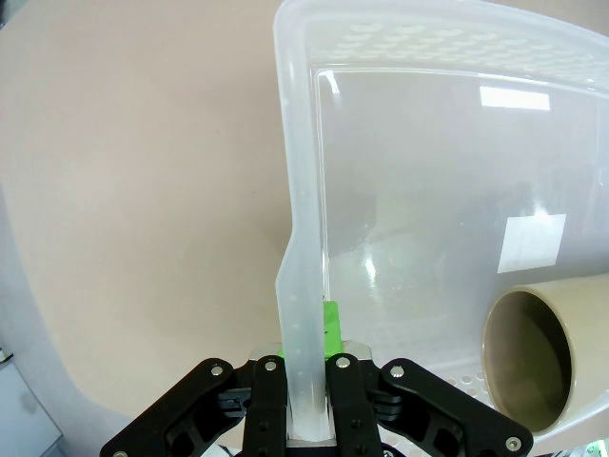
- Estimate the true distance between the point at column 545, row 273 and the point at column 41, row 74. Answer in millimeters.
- The 3D distance between the point at column 545, row 273 and the point at column 41, row 74 comes to 523 millimeters.
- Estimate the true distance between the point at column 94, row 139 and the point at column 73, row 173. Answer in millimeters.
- The 3D distance between the point at column 94, row 139 and the point at column 73, row 173 comes to 53 millimeters.
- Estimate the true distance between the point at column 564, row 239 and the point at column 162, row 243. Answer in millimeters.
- The 3D distance between the point at column 564, row 239 and the point at column 162, row 243 comes to 333 millimeters.
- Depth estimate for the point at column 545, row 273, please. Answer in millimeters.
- The estimated depth of the point at column 545, row 273 from the camera is 214 millimeters.
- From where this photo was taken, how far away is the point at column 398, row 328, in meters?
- The z-distance from the camera to the point at column 398, row 328 is 0.256 meters.
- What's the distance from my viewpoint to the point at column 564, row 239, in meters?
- The estimated depth of the point at column 564, row 239 from the camera is 0.203 meters.
